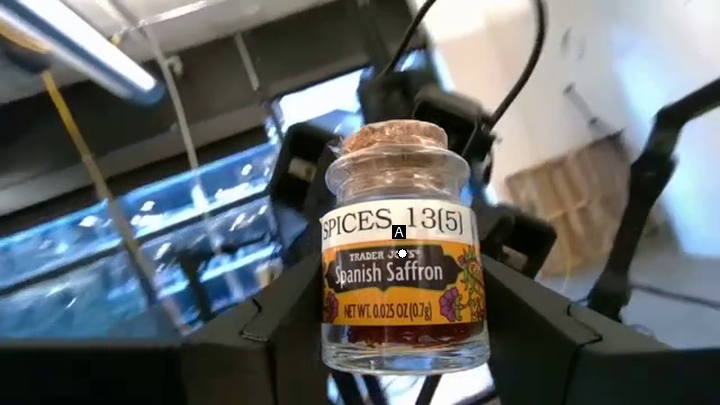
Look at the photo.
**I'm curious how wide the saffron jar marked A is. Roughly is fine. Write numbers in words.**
four centimetres

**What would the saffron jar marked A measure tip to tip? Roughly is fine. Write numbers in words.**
six centimetres

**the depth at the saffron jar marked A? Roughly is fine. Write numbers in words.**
eight centimetres

